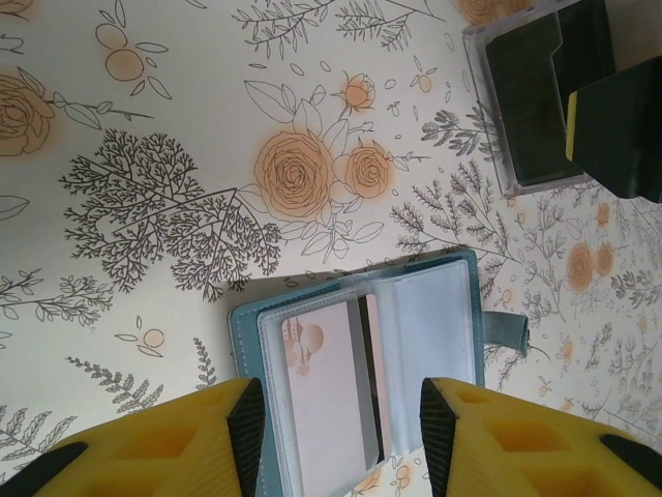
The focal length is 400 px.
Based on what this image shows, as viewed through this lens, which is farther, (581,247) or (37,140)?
(581,247)

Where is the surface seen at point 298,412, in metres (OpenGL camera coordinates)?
(-0.016, -0.071, -0.175)

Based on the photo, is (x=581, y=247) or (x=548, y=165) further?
(x=581, y=247)

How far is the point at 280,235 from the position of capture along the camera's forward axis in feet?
0.597

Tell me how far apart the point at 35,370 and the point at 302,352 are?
9.7cm

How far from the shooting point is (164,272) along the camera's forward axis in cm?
15.6

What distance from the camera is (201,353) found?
0.542 feet

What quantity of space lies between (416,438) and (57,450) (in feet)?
0.638

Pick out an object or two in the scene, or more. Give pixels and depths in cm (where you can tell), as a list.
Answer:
- pink card [321,404]: 18.2 cm
- clear card box [521,114]

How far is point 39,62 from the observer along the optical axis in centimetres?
13.3

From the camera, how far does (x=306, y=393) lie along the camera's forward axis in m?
0.177

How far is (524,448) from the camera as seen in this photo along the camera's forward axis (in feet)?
0.231

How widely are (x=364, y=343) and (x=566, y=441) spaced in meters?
0.135

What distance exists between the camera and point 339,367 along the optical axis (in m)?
0.187

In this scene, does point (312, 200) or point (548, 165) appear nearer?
point (312, 200)

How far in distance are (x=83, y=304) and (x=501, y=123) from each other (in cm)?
25.1

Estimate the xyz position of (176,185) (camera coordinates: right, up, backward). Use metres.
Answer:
(-0.062, 0.025, -0.157)

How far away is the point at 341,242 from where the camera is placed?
20.0 centimetres
